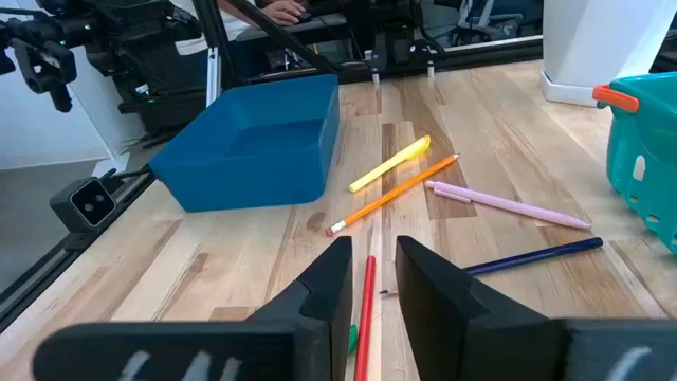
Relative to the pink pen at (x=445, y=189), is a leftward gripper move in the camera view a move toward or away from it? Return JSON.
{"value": "away from"}
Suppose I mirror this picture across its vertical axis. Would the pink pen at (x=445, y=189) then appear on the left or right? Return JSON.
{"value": "left"}
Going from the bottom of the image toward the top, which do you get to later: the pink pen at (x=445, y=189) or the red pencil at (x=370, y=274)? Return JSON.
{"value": "the pink pen"}
